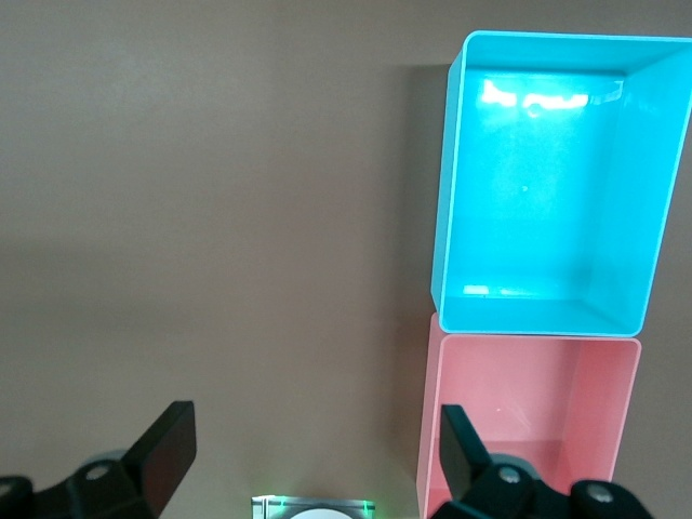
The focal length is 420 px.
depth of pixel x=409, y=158 53.1 cm or so.
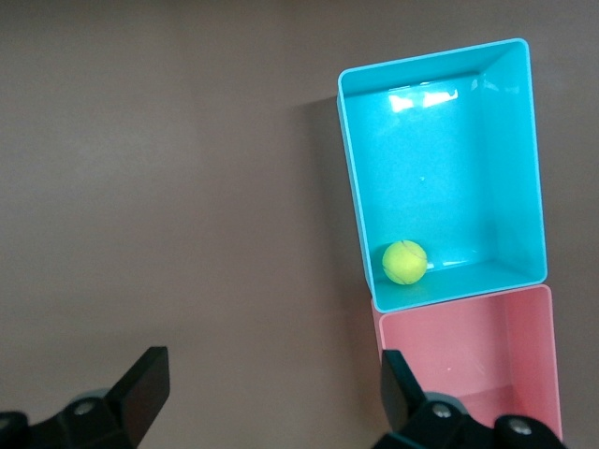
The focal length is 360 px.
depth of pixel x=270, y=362 60.3 cm or so.
